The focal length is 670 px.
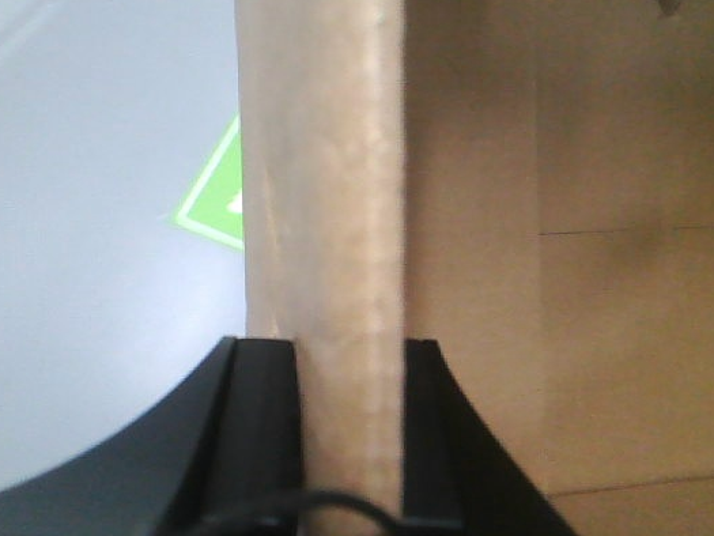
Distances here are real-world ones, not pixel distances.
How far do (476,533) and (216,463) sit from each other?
32mm

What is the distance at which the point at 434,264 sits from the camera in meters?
0.328

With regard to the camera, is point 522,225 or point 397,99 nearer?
point 397,99

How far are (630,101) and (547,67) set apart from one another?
0.050 m

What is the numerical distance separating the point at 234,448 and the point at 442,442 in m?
0.026

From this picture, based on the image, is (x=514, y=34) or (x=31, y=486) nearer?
(x=31, y=486)

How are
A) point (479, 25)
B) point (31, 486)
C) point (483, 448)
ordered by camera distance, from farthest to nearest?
1. point (479, 25)
2. point (483, 448)
3. point (31, 486)

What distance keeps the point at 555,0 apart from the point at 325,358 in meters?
0.299

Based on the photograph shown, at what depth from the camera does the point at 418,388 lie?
9.7 cm

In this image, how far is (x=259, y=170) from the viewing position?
17.3 centimetres

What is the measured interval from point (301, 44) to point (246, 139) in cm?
10.6

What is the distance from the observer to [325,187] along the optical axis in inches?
3.74

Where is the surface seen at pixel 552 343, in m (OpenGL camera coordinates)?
(0.097, -0.037, -0.344)

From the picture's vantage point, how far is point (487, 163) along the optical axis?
0.334 metres

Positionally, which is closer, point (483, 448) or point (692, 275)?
point (483, 448)

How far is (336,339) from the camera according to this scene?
93 millimetres

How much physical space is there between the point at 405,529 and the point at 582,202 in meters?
0.304

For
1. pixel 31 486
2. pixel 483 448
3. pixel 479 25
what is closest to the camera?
pixel 31 486

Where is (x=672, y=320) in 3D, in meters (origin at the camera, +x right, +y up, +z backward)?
(0.163, -0.027, -0.363)

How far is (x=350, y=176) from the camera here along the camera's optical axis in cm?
8.8

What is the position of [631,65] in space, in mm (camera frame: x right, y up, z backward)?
(141, 104, -351)

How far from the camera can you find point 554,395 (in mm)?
343

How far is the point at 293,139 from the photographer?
4.64 inches
